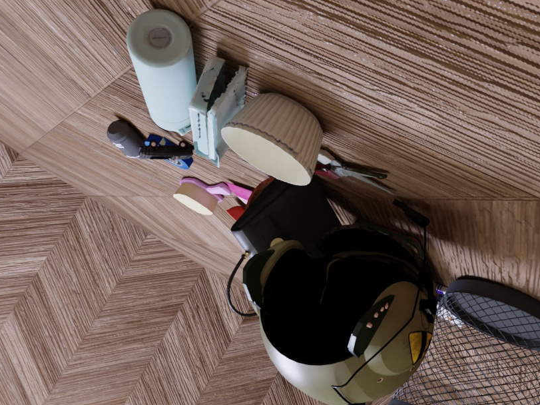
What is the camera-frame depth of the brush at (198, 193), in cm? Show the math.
Edges: (173, 194), (230, 194)
Physical size across the line of sight ≈ 12.1 cm
Size in pixels = 230 - 173 = 57 px
Focal length ≈ 610 px
Depth = focal length × physical size / size in pixels = 610 × 12.1 / 57 = 129.5 cm
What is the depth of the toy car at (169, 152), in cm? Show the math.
Edges: (139, 153), (193, 151)
Physical size across the line of sight ≈ 9.4 cm
Size in pixels = √((193 - 139)² + (153 - 151)²) = 54 px
Depth = focal length × physical size / size in pixels = 610 × 9.4 / 54 = 106.2 cm
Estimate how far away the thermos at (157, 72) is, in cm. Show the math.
Edges: (149, 10), (184, 134)
Physical size across the line of sight ≈ 14.9 cm
Size in pixels = √((184 - 149)² + (134 - 10)²) = 129 px
Depth = focal length × physical size / size in pixels = 610 × 14.9 / 129 = 70.5 cm
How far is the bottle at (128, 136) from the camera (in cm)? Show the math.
Edges: (108, 125), (140, 154)
Physical size across the line of sight ≈ 8.2 cm
Size in pixels = √((140 - 108)² + (154 - 125)²) = 43 px
Depth = focal length × physical size / size in pixels = 610 × 8.2 / 43 = 116.3 cm
